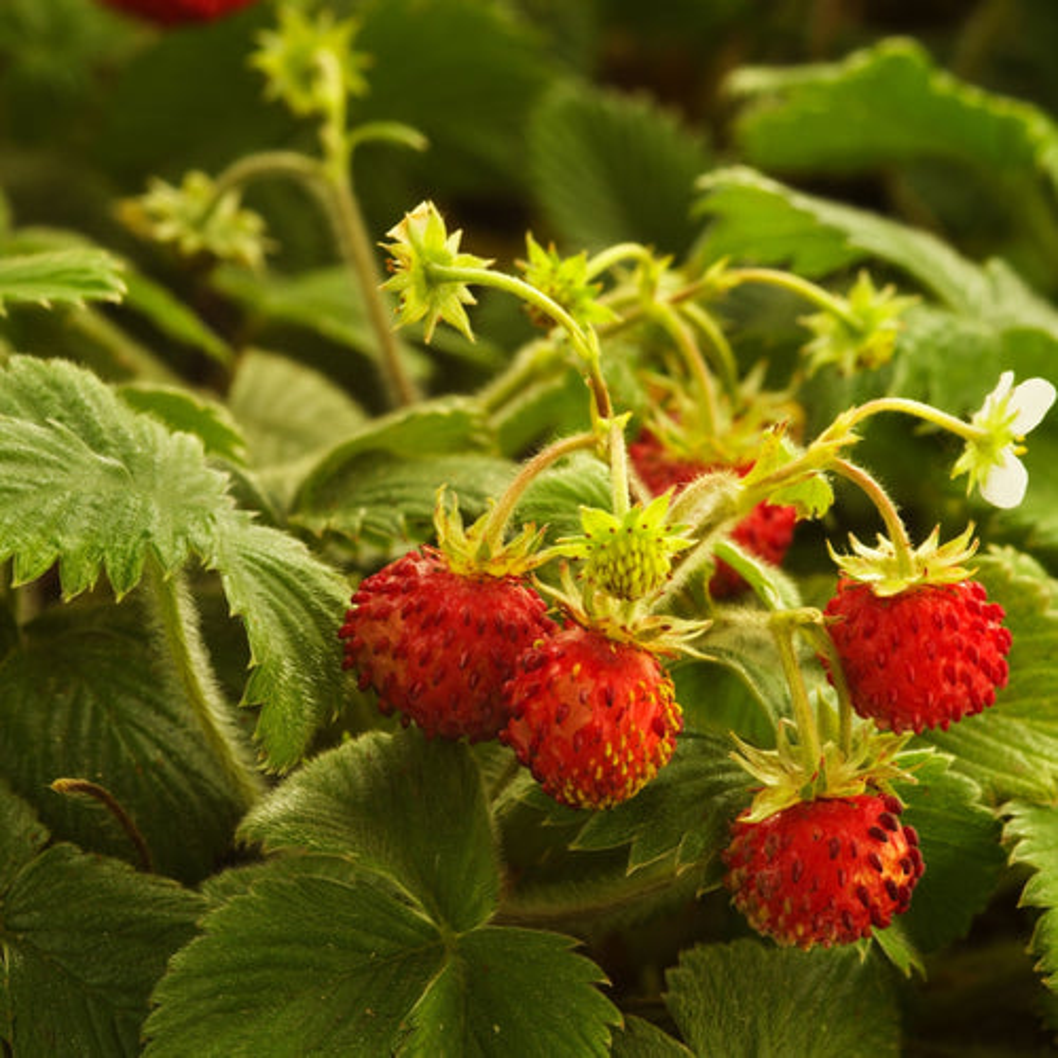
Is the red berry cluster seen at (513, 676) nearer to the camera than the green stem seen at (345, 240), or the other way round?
The red berry cluster is nearer the lens.
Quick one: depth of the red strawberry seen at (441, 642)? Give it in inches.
Somewhere near 6.2in.
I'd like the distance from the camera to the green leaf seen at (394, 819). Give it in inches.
6.6in, roughly.
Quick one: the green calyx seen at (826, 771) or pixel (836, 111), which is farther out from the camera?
Pixel (836, 111), I'd say.
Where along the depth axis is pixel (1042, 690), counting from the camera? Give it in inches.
Maybe 7.1in.
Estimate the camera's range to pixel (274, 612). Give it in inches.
Roughly 6.6in from the viewpoint.
